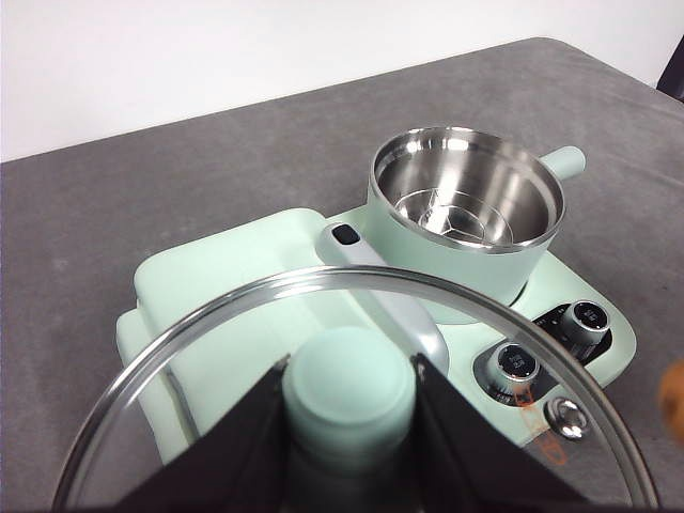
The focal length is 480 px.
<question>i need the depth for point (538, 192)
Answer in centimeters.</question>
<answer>42.5 centimeters.</answer>
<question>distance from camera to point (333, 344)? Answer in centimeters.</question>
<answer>11.5 centimeters.</answer>
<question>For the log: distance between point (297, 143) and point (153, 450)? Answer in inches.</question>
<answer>16.7 inches.</answer>
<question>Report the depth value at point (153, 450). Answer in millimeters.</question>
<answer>366 millimeters.</answer>
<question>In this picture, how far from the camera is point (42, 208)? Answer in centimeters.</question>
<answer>53.3 centimeters.</answer>
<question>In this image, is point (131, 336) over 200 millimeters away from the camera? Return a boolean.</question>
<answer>True</answer>
